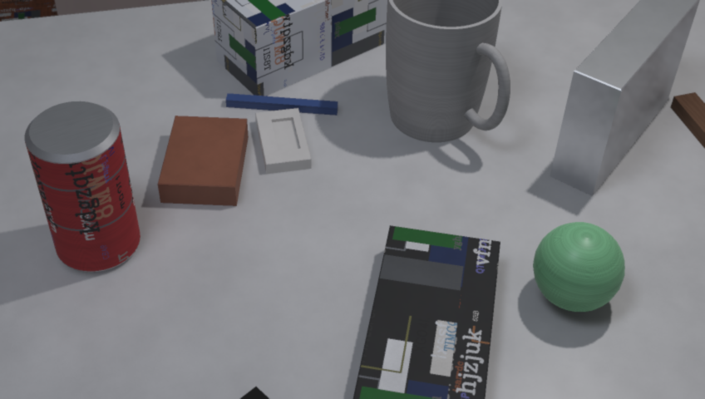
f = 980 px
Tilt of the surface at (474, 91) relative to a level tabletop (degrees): 86°
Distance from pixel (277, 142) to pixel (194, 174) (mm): 88mm
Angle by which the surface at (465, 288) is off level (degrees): 0°
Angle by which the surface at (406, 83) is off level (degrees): 87°
